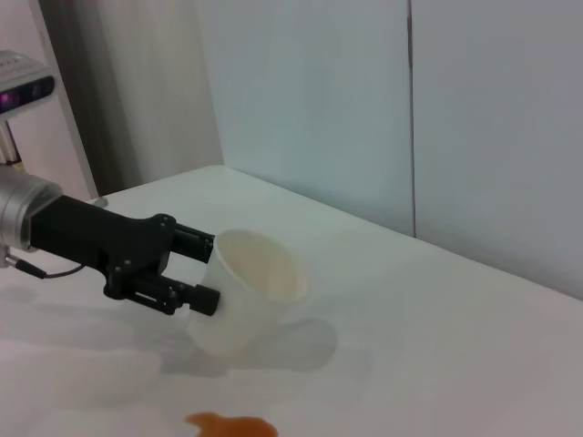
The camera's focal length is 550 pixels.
Point (x=93, y=74) or point (x=565, y=248): which one is farther away from the camera?
A. point (x=565, y=248)
B. point (x=93, y=74)
B.
Estimate the distance from the camera to point (x=532, y=422).
A. 14.0 inches
B. 26.7 inches
A.
What distance is there between point (x=496, y=32) and point (x=93, y=74)?
A. 51.0 inches
B. 31.6 inches
A.
Does point (x=496, y=32) lie beyond 40 inches of the camera?
A. No
B. Yes
A.
Tell me the distance from the viewpoint to point (x=469, y=384).
A. 15.4 inches
B. 23.8 inches
A.
Of the two, point (x=126, y=256) and point (x=550, y=66), which is closest to the camera?
A. point (x=126, y=256)
B. point (x=550, y=66)
A.
